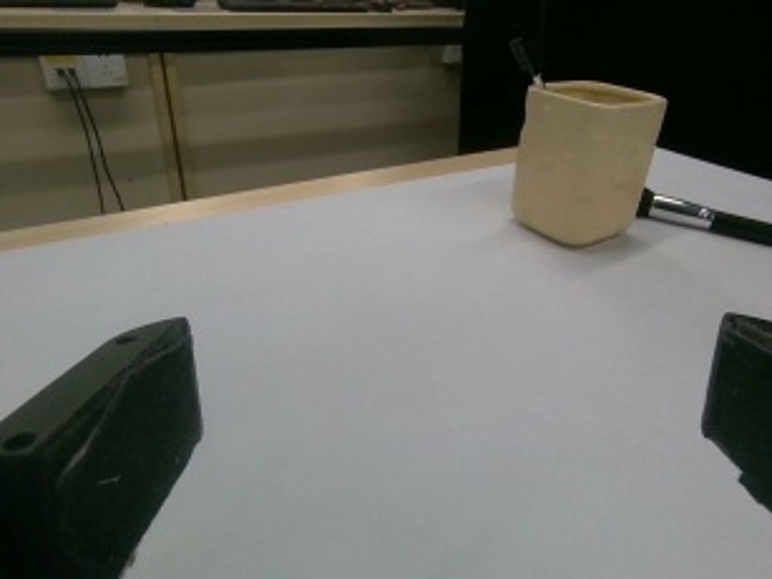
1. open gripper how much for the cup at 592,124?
about 0.09 metres
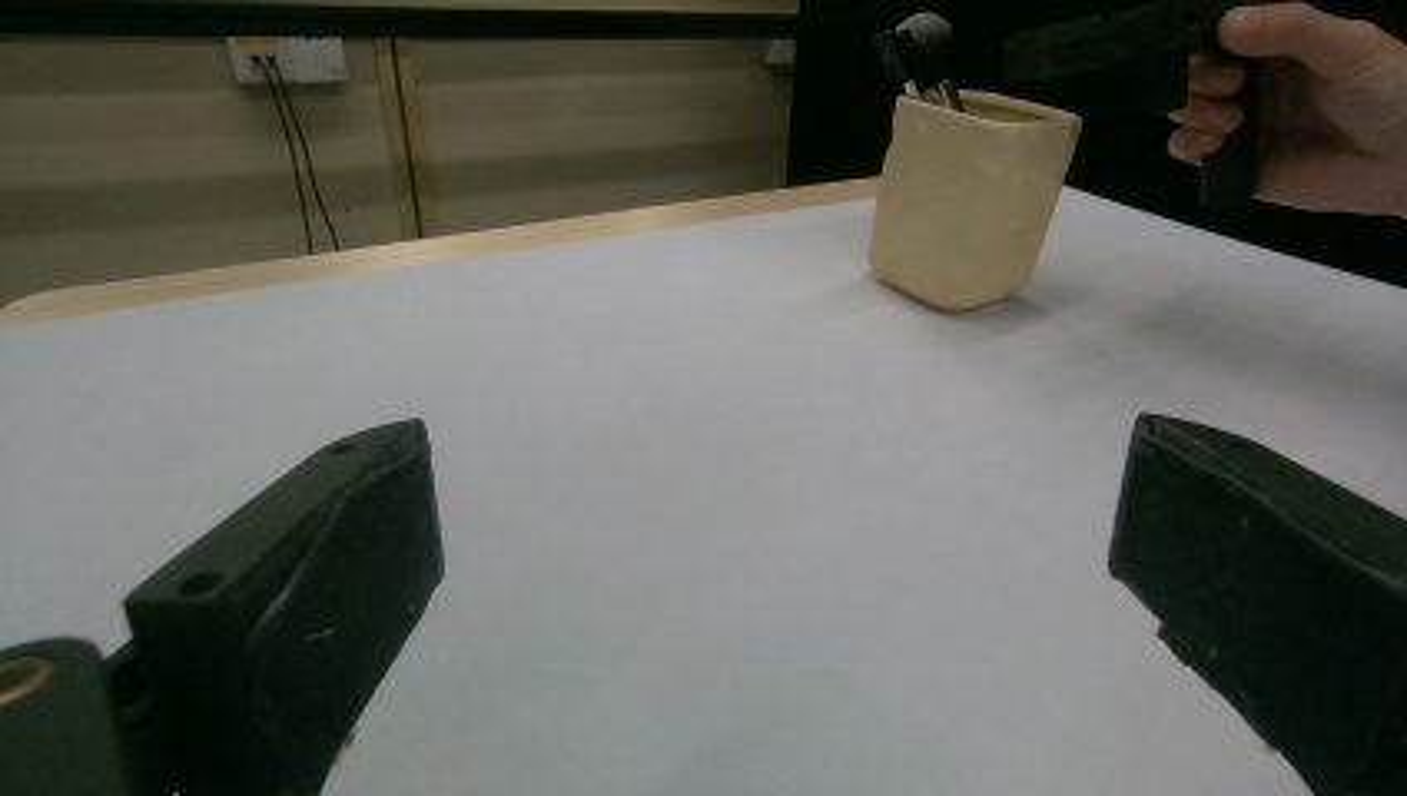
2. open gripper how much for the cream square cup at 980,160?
about 0.10 metres
